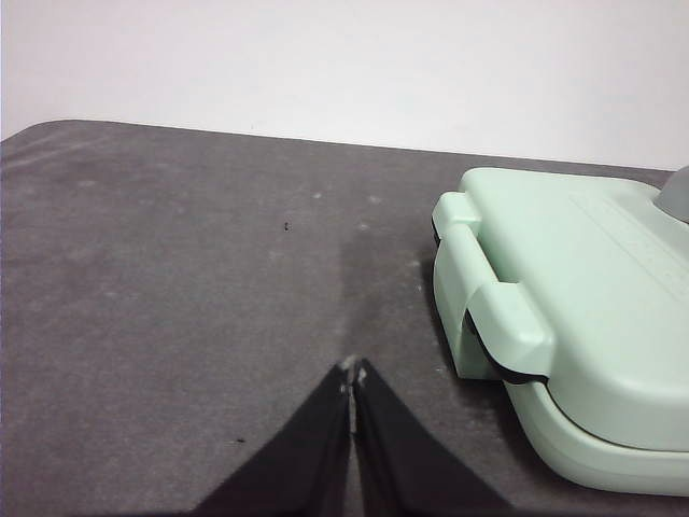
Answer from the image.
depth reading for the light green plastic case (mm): 251
